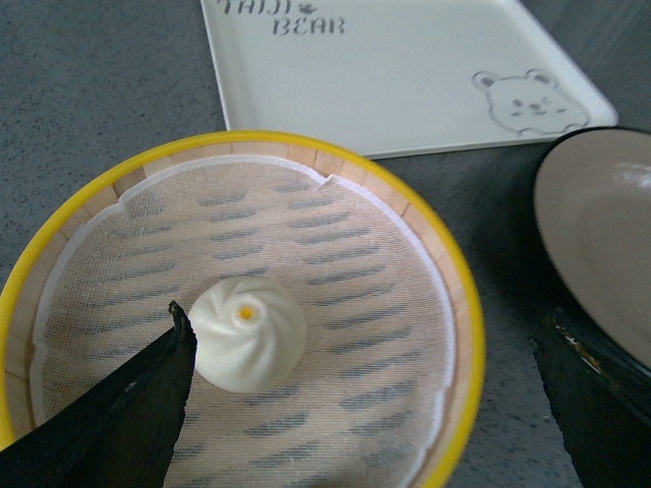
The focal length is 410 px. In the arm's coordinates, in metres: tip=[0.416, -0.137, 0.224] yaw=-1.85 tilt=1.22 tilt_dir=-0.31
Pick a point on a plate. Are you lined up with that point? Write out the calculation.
Plate: at (382, 78)
Spot straight below the gripper: (314, 447)
Error right in the picture ~ 0.056 m
Error up in the picture ~ 0.330 m
Picture right, in the arm's axes = (cos(yaw), sin(yaw)) = (cos(-1.85), sin(-1.85)) = (-0.276, -0.961)
Picture up, in the arm's axes = (-sin(yaw), cos(yaw)) = (0.961, -0.276)
Move = error right * picture right + error up * picture up = 0.056 * (-0.276, -0.961) + 0.330 * (0.961, -0.276) = (0.302, -0.145) m
Target = tip + move = (0.416, -0.137) + (0.302, -0.145) = (0.718, -0.282) m
Distance to move = sqrt(0.302**2 + (-0.145)**2) = 0.335 m
Lined up (within 0.02 m)? 0.335 >= 0.02, so no
